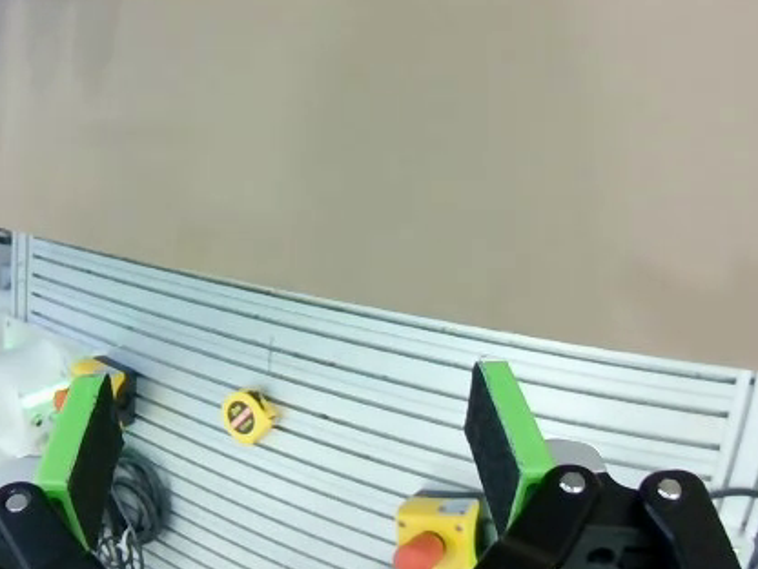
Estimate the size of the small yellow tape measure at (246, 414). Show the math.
True size: about 5.8 cm
Opposite edges: (228, 396), (264, 432)
Apparent size = sqrt((264 - 228)^2 + (432 - 396)^2) = 51 px
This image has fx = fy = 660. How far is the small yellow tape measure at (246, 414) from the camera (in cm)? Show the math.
Distance = focal length * true size / apparent size = 660 * 5.8 / 51 = 75.1 cm
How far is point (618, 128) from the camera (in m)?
0.381
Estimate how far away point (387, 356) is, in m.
0.634
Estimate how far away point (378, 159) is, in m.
0.484
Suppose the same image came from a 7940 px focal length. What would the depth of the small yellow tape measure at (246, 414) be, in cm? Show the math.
Distance = focal length * true size / apparent size = 7940 * 5.8 / 51 = 903.0 cm
